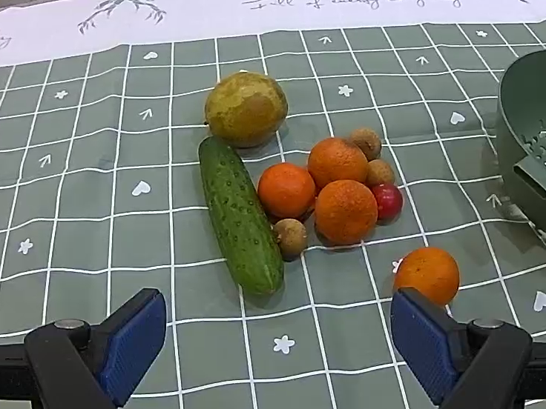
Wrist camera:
Query: A hand sweeping in sideways from the right side of the frame would come level with which one first, the yellow-green round fruit at 245,107 or the small red fruit at 386,201?
Result: The small red fruit.
Query: If the yellow-green round fruit at 245,107 were packed so it is in the same image column as the small red fruit at 386,201, would that mean pushing it right?
Result: Yes.
